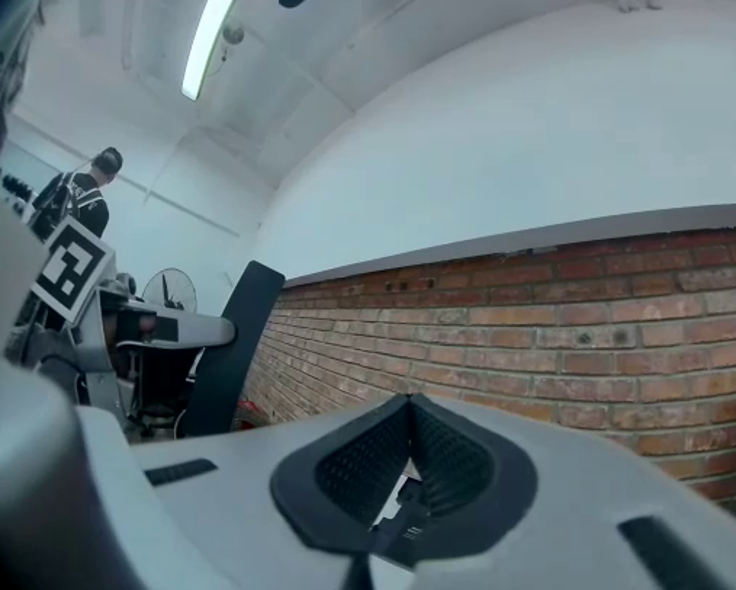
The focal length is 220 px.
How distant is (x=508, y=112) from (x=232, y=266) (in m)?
3.169

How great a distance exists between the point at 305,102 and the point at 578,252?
259.7cm

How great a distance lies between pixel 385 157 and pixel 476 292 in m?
0.827

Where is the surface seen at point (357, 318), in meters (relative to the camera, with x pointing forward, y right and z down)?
(0.953, -0.045, 0.103)

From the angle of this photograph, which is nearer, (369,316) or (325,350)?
(369,316)

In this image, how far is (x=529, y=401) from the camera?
15.62 inches

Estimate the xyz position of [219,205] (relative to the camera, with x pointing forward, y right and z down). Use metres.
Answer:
(2.687, -2.065, -1.186)

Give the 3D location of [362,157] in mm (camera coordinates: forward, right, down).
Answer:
(1201, -57, -824)

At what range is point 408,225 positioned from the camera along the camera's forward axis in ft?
2.261

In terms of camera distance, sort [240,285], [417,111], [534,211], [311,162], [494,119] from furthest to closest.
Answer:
[311,162]
[417,111]
[494,119]
[534,211]
[240,285]

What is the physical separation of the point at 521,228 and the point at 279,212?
7.987ft

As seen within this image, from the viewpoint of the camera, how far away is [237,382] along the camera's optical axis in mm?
201

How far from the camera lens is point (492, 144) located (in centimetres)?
52.9

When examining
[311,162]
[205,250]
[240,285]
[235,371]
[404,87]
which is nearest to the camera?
[235,371]

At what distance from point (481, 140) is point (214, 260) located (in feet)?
10.142

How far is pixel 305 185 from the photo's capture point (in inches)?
75.57

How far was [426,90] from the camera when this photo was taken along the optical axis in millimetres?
987

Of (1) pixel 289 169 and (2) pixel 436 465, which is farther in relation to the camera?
(1) pixel 289 169

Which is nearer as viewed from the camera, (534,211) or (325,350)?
(534,211)

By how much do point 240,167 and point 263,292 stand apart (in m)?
3.739

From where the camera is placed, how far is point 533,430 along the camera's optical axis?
59mm

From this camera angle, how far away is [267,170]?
2.999m

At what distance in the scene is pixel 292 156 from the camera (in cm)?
259.3
